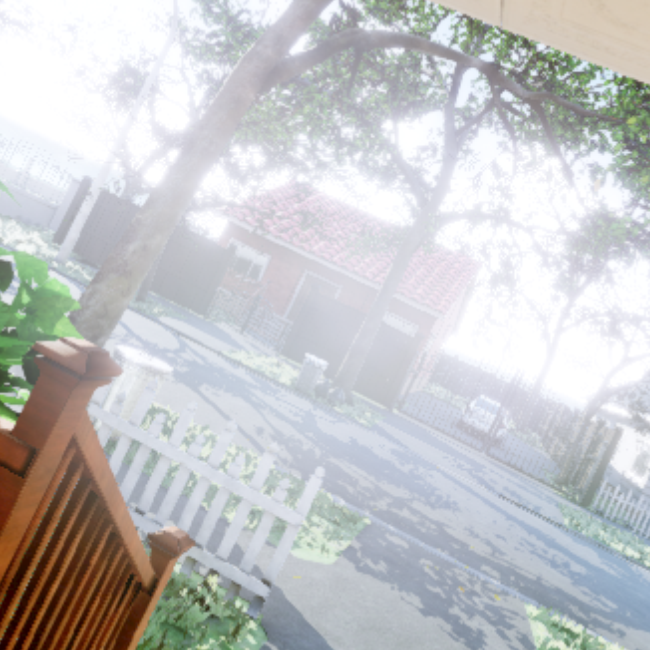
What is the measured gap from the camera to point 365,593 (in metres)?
6.21

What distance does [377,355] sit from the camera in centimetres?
2049

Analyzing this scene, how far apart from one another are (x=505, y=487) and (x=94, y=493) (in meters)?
15.8

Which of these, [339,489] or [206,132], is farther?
[339,489]

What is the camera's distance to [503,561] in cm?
976

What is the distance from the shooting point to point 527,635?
698 centimetres

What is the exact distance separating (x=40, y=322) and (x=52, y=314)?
7 centimetres

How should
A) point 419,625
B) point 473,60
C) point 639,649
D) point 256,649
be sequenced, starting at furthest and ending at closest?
1. point 473,60
2. point 639,649
3. point 419,625
4. point 256,649

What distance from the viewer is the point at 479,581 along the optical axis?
835 cm

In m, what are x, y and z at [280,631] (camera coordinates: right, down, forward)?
(-0.30, 2.29, 4.92)

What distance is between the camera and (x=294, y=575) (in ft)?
19.5

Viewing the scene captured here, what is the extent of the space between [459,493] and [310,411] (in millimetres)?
3884

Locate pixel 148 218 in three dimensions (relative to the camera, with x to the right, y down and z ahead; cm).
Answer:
(-228, -143, 890)

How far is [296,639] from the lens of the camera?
490 cm

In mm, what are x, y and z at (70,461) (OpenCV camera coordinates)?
(-650, 358, 1796)

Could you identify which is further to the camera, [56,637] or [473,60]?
[473,60]

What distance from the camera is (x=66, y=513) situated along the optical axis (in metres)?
1.88

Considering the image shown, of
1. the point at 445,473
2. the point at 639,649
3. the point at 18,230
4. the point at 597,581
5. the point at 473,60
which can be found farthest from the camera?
the point at 18,230

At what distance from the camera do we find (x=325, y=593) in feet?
19.2

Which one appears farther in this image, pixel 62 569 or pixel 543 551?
pixel 543 551

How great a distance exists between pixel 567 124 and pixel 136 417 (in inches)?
626

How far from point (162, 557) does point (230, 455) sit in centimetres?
630

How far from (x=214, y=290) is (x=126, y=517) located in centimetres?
2019
